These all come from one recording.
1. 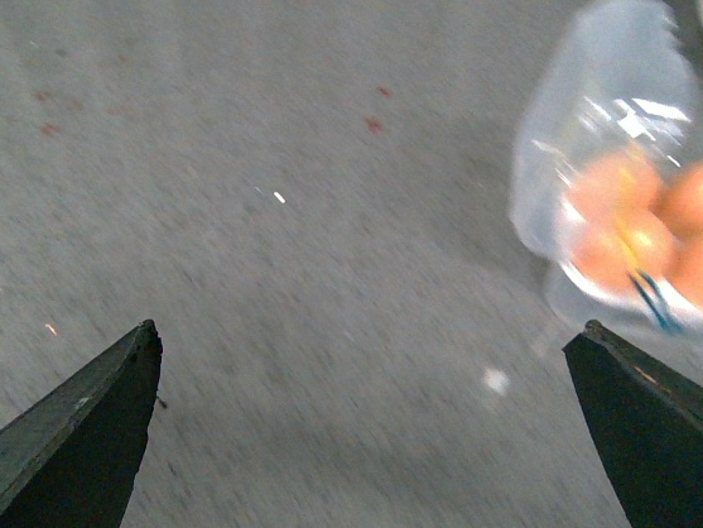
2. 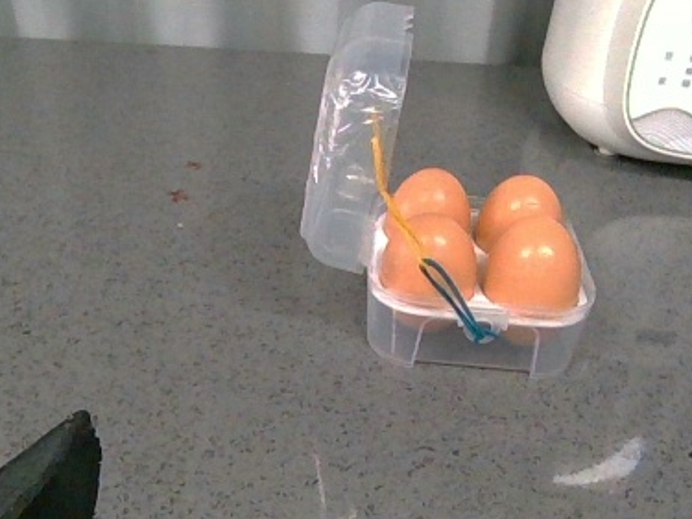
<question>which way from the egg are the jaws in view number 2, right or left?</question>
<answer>Left</answer>
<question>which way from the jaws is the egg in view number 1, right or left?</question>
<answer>Right</answer>
